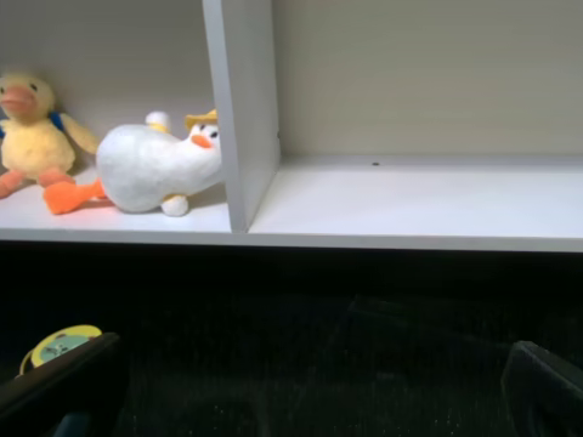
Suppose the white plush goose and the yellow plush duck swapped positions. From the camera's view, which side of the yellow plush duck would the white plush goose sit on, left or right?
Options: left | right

left

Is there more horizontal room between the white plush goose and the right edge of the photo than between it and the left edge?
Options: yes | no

yes

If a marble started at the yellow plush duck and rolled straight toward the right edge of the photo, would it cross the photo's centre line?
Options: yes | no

yes

